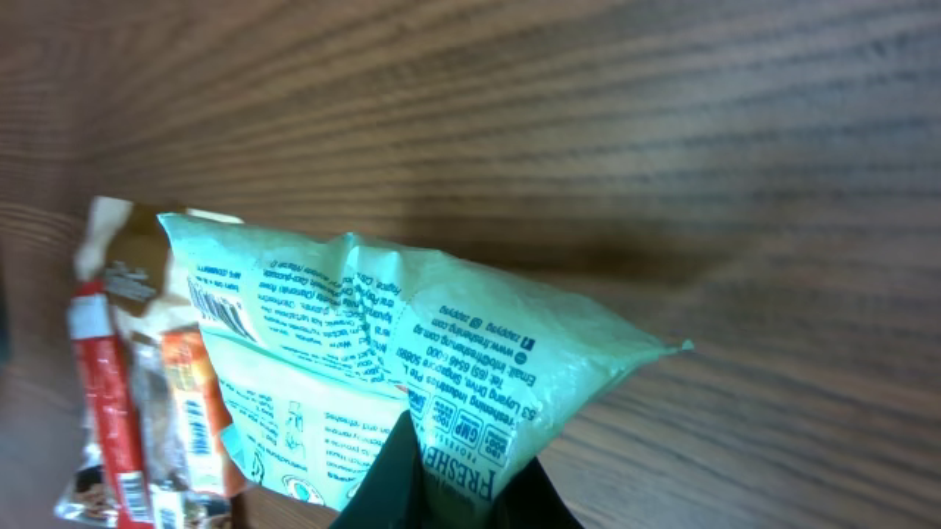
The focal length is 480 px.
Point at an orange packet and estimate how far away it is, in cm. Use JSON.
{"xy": [203, 418], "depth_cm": 20.1}
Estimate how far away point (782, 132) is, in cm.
12.6
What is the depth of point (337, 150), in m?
0.207
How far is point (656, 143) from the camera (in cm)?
14.2
